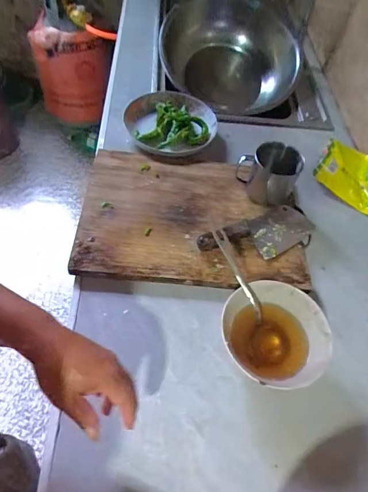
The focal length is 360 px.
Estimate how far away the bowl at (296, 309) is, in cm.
51.9
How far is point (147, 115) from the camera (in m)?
0.79
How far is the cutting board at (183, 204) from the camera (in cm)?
66.1
